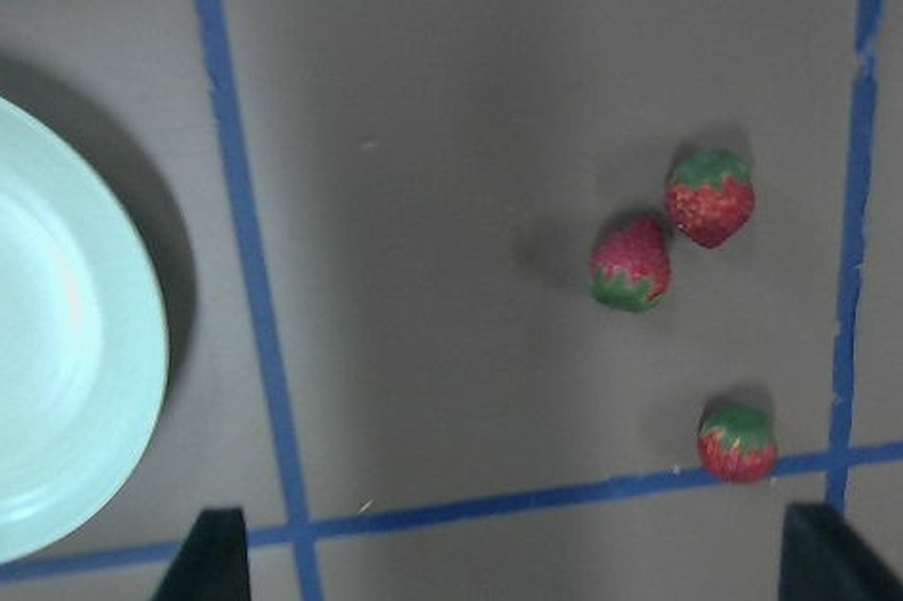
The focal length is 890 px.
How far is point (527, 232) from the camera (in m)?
0.348
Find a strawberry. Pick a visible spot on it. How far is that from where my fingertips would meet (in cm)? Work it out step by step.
Where the fingertips would meet: at (512, 527), depth ≈ 15.9 cm
Strawberry: at (710, 194), depth ≈ 31.7 cm
Forward = object depth - fingertip depth = 31.7 - 15.9 = 15.8 cm
Right of the fingertips ≈ 8.2 cm
Down from the fingertips ≈ -8.0 cm
Total distance = √(forward² + right² + down²) = √(15.8² + 8.2² + (-8.0)²) = 19.5 cm
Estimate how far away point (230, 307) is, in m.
0.351
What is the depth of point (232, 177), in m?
0.334
